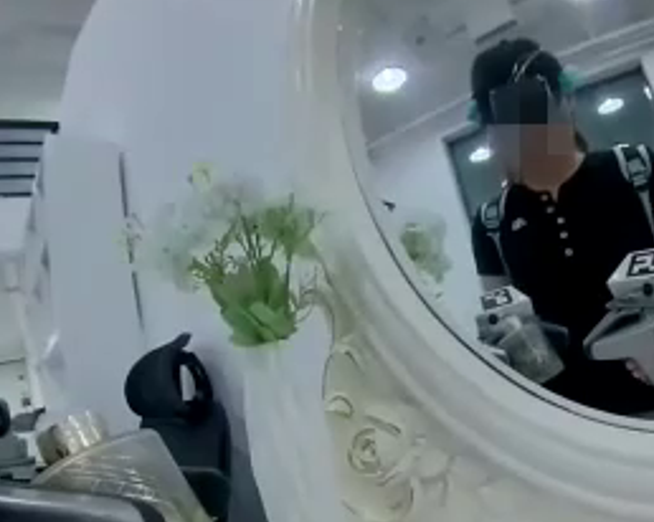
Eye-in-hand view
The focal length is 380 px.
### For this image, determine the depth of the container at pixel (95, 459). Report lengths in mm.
109 mm

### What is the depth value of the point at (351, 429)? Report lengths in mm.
331 mm

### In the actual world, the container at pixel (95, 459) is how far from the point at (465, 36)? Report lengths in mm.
399 mm

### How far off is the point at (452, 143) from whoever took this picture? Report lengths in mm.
332 mm

